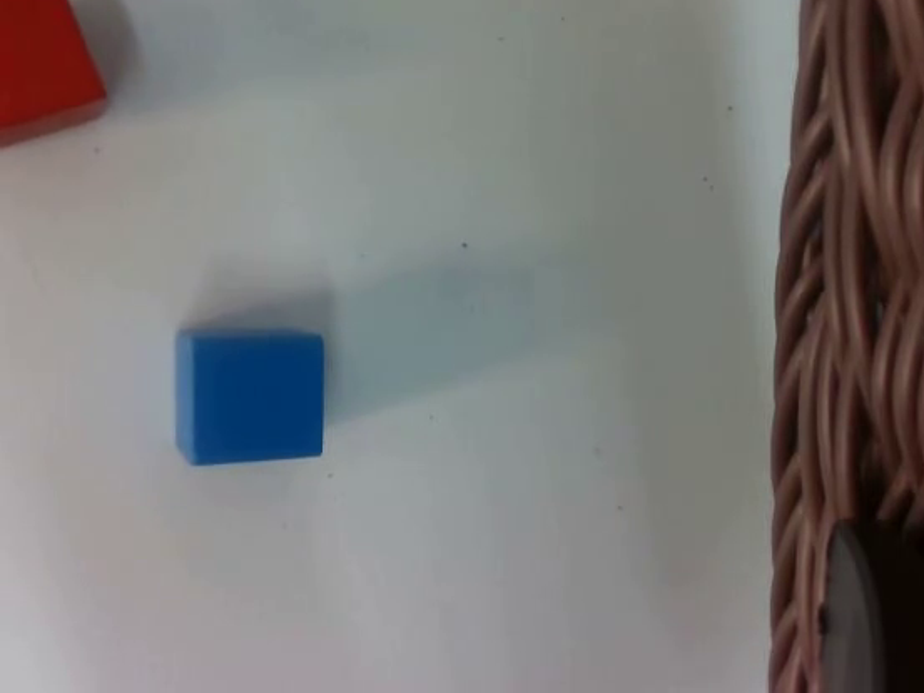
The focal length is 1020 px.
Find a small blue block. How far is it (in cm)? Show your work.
Pixel: (251, 394)
Edge pixels: (176, 394), (324, 394)
Span in the image = 324 - 176 = 148 px
Real span ≈ 3.4 cm
Depth = focal length * real span / span in the image = 1020 * 3.4 / 148 = 23.4 cm
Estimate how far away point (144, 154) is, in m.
0.246
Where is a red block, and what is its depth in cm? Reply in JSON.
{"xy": [45, 49], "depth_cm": 21.1}
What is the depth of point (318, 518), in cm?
26.4
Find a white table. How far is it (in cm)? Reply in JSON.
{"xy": [535, 142], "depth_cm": 29.1}
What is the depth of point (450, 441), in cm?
28.0
